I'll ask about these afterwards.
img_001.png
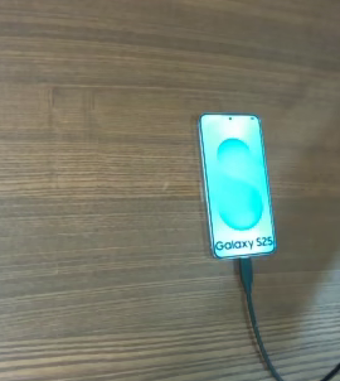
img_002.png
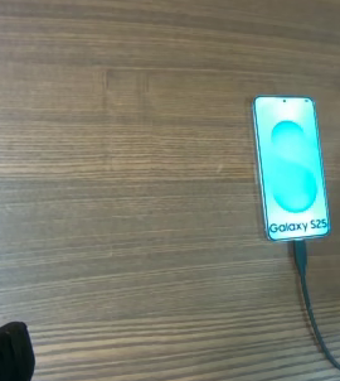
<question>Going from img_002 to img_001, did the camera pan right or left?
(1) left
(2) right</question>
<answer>(2)</answer>
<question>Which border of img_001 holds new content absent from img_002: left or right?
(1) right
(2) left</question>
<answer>(1)</answer>
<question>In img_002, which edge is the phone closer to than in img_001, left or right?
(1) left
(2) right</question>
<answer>(2)</answer>
